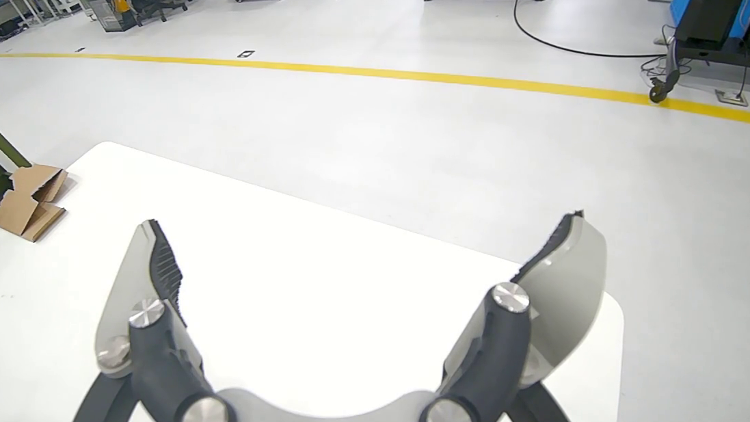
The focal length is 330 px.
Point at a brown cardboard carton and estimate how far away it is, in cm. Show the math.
Position in the image: (26, 211)
Edges: (10, 231), (56, 167)
Size in the image = sqrt((56 - 10)^2 + (231 - 167)^2) = 79 px
Real size ≈ 14.9 cm
Distance = focal length * real size / size in the image = 330 * 14.9 / 79 = 62.2 cm
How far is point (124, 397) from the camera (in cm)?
7.4
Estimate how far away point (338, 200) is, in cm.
133.8
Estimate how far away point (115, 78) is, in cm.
213.8
